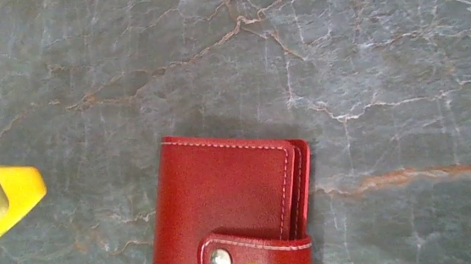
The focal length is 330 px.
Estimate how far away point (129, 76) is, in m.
0.210
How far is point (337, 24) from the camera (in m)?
0.146
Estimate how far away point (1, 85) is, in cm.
29.2
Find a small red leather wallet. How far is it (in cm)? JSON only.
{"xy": [223, 185], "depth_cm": 14.6}
